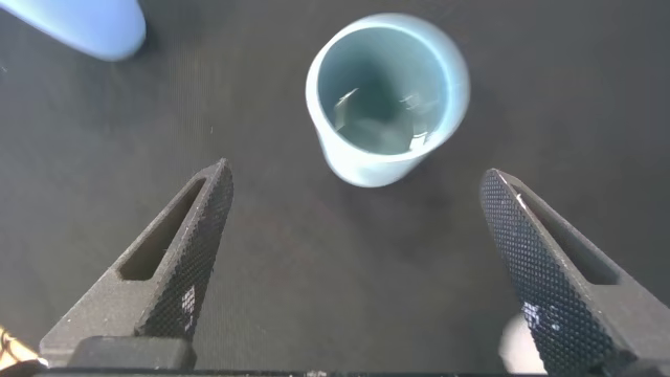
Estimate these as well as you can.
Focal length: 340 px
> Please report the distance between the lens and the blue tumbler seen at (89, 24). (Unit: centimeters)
Approx. 23.4 cm
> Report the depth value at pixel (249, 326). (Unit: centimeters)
Approx. 25.3 cm
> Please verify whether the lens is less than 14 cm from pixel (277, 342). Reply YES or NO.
NO
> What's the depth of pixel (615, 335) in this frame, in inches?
Approx. 2.7 in
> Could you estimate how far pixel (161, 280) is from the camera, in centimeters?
Approx. 7.9 cm
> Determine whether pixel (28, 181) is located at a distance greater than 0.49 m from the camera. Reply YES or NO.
NO
